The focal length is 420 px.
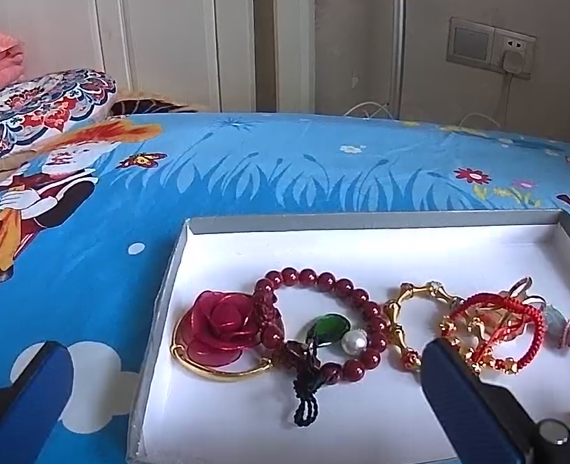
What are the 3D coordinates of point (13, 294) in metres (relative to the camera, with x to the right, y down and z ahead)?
(-0.194, 0.046, 0.257)

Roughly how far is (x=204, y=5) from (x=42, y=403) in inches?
34.11

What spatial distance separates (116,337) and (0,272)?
131 millimetres

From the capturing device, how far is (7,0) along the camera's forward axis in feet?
2.921

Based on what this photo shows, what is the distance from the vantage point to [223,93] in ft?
2.892

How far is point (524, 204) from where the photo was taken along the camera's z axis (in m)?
0.355

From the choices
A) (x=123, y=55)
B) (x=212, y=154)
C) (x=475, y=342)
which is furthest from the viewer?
(x=123, y=55)

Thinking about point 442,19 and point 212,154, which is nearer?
point 212,154

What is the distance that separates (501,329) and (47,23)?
118.4cm

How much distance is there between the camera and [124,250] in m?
0.298

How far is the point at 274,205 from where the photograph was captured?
348 millimetres

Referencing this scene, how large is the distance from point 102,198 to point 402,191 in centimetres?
26.9

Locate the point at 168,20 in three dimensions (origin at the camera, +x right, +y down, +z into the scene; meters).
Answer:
(-0.247, -0.462, 0.818)

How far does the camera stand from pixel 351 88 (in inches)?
32.77

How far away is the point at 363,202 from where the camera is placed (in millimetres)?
353

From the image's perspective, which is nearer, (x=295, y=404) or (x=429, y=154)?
(x=295, y=404)

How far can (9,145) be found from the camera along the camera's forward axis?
1.865ft

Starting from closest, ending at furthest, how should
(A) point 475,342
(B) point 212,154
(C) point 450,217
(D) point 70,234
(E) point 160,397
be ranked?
(E) point 160,397 < (A) point 475,342 < (C) point 450,217 < (D) point 70,234 < (B) point 212,154

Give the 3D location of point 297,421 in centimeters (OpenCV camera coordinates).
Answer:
(0.7, 8.8, 18.5)

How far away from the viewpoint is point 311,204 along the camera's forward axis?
350 mm

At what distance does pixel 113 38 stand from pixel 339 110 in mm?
561

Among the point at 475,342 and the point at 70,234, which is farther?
the point at 70,234

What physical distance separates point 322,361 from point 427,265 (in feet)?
0.341
